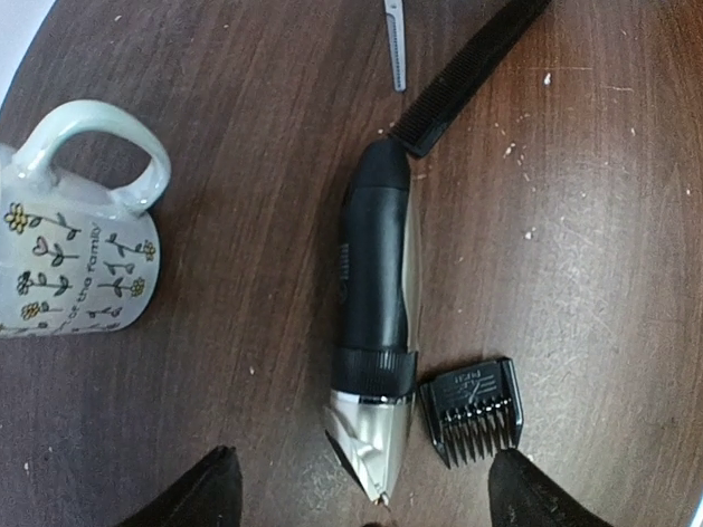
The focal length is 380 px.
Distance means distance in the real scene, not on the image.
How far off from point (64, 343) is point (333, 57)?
0.274 meters

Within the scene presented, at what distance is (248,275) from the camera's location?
0.203 m

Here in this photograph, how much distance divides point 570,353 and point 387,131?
0.522ft

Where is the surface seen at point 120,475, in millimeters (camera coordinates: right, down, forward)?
(-164, 146, 201)

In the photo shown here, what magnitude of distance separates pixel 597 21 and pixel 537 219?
0.171 meters

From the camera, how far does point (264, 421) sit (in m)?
0.193

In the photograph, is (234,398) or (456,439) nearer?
(456,439)

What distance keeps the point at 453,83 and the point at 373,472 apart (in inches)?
8.26

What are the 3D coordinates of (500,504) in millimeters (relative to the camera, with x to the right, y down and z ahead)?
(41, 66, 83)

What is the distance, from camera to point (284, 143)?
21.0cm

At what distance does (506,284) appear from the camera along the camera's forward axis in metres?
0.184

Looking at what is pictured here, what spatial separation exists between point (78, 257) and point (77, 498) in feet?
0.729

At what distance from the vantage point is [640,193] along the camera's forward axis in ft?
0.585

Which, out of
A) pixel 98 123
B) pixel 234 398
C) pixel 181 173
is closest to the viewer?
pixel 98 123

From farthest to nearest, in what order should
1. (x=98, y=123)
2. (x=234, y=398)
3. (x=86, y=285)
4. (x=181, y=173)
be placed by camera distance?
1. (x=181, y=173)
2. (x=234, y=398)
3. (x=86, y=285)
4. (x=98, y=123)

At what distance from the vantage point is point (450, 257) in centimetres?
19.0

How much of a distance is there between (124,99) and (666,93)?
396mm

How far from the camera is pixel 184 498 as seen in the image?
0.064 meters

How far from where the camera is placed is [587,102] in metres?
0.189

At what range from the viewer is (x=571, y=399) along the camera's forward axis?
0.564 ft

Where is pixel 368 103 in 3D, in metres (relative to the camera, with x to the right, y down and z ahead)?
(0.009, -0.093, 0.206)

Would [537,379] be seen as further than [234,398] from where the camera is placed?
No

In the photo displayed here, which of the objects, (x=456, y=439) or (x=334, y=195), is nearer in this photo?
(x=456, y=439)
